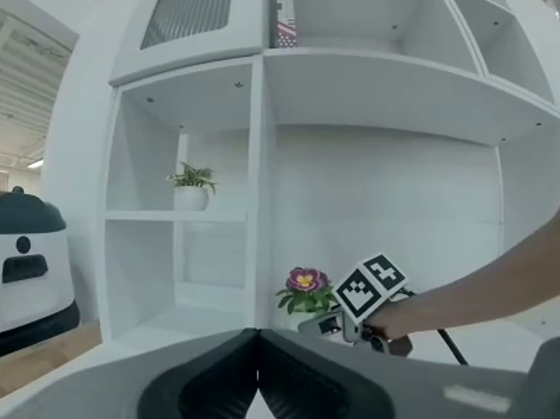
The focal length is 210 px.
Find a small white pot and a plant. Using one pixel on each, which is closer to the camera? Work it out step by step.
Small white pot: pixel (186, 197), depth ≈ 34.2 cm
Plant: pixel (307, 290), depth ≈ 40.2 cm
Compare the depths: 34.2 < 40.2
Closer to the camera: small white pot
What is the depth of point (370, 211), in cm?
51.0
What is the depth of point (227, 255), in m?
0.597
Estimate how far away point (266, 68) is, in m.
0.294
